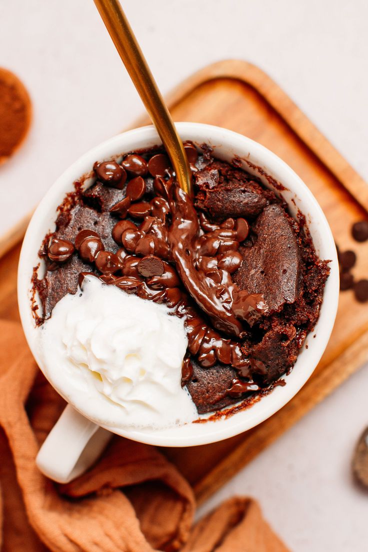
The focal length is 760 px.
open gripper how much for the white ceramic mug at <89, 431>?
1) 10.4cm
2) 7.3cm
1
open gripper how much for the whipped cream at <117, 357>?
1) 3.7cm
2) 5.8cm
2
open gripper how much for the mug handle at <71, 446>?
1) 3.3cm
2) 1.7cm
2
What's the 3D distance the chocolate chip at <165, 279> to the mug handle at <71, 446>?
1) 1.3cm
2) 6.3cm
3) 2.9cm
2
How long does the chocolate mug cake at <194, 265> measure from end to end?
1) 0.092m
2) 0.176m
1
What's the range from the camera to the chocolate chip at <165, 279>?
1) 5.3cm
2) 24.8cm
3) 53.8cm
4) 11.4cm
2
